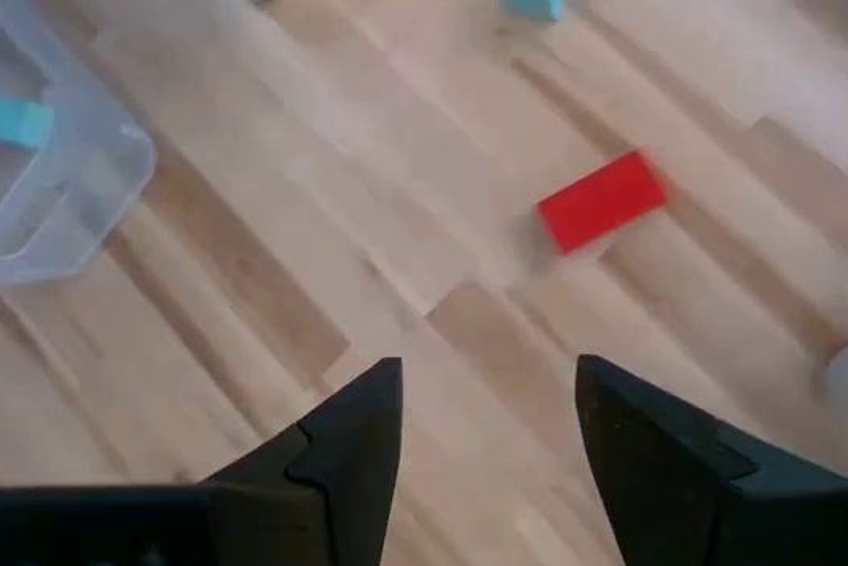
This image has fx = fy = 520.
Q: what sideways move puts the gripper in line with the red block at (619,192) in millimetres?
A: right by 78 mm
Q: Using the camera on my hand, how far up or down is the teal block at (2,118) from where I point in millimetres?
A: up by 42 mm
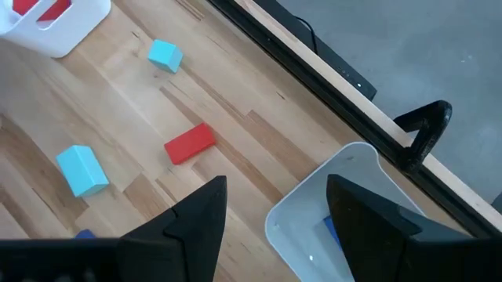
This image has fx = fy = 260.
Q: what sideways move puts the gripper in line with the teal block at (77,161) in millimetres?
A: left by 240 mm
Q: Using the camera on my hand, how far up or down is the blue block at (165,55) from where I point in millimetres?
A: up by 46 mm
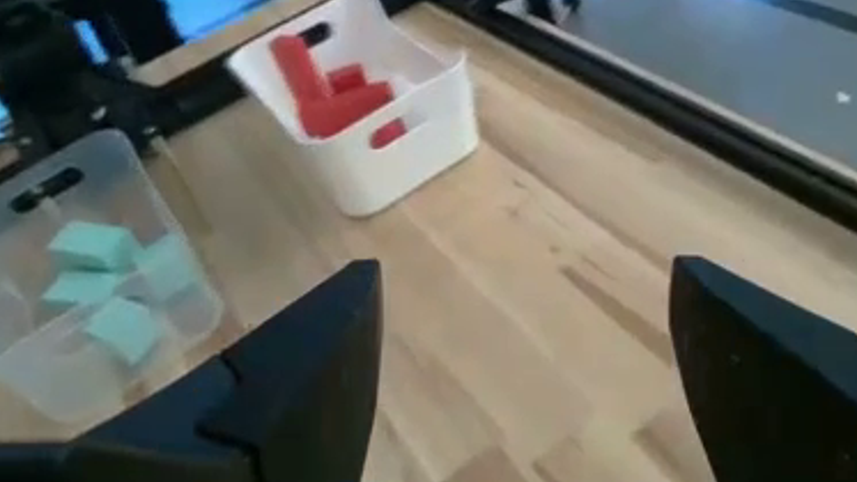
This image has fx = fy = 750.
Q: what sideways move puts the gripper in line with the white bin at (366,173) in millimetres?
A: left by 81 mm
